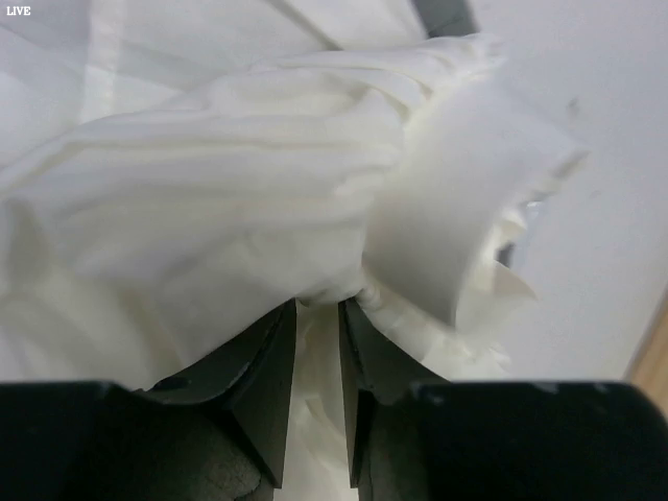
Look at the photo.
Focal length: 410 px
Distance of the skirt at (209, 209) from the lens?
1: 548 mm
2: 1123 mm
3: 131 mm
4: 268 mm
3
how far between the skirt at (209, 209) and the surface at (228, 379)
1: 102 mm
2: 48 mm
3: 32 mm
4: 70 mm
4
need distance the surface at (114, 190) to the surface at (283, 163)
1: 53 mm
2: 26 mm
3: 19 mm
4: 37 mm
1
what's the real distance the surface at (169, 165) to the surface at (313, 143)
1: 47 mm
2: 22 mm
1
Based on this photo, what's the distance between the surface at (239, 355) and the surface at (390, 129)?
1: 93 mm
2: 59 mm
1
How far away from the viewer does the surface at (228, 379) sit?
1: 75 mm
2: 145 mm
1
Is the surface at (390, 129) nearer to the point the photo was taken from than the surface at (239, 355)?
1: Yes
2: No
2
